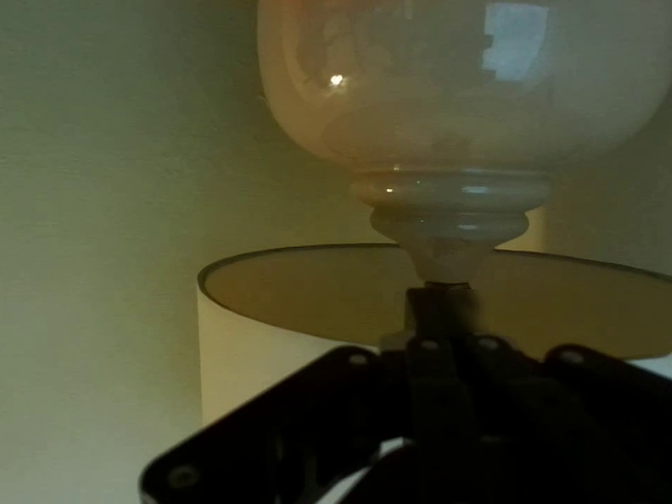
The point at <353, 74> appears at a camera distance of 0.232 m.
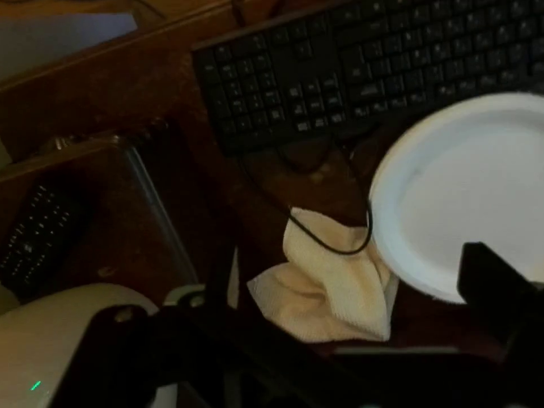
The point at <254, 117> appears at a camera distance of 0.440 m.
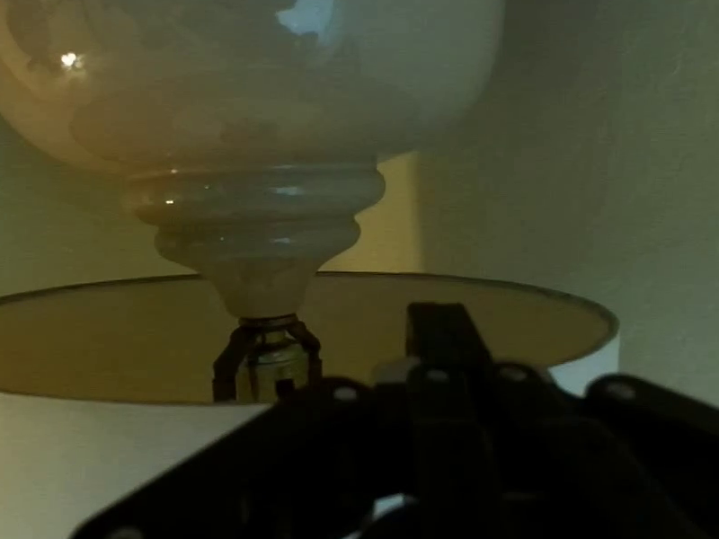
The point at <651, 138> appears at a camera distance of 0.308 m.
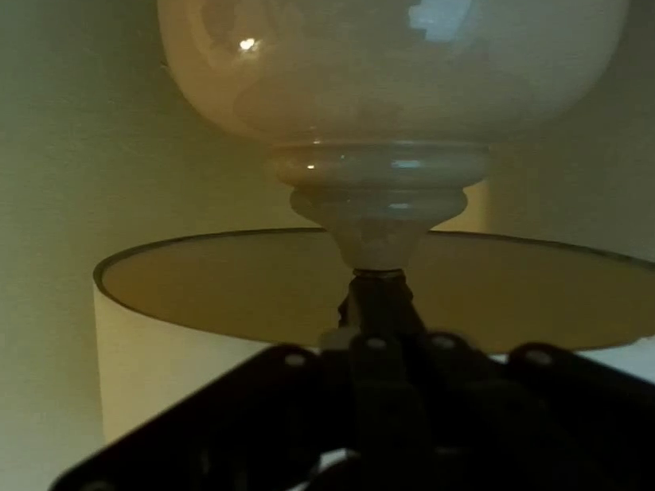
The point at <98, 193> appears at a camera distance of 0.456 m.
